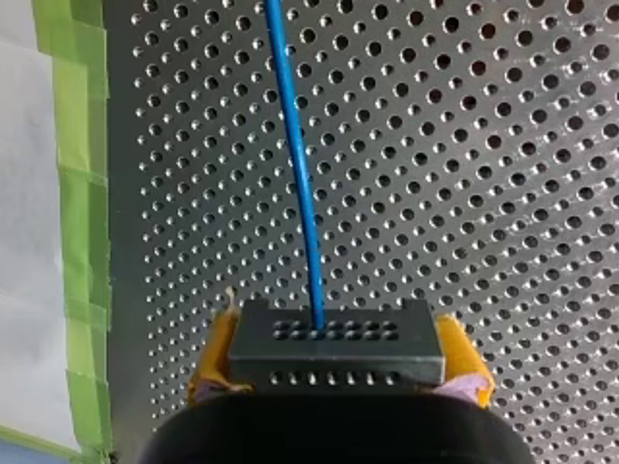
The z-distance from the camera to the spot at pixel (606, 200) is 13.7 in.
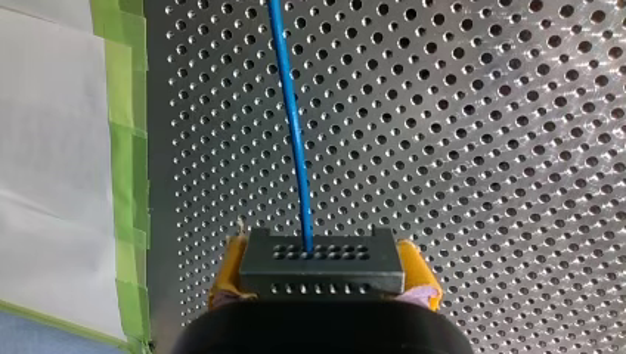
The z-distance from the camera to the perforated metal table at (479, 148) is 14.2 in.
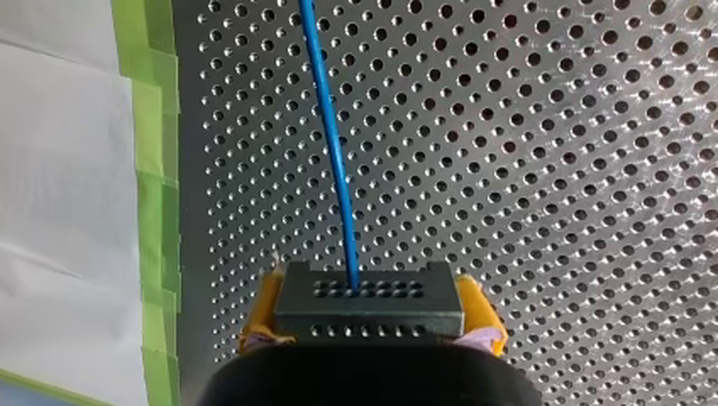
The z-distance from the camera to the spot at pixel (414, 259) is 16.6 in.
